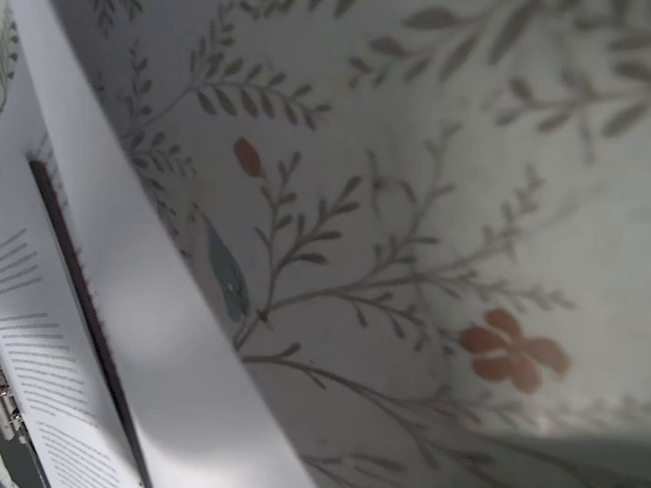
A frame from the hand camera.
The estimated distance from the surface at (420, 487) to the surface at (344, 218) is 59 mm.
Comparing the surface at (372, 385) and the surface at (426, 2), the smaller distance from the camera belongs to the surface at (426, 2).
The depth of the surface at (367, 301) is 101 mm.
Measured from the camera, the closer of the surface at (344, 218) and the surface at (272, 407) is the surface at (344, 218).
The depth of the surface at (420, 487) is 108 mm.
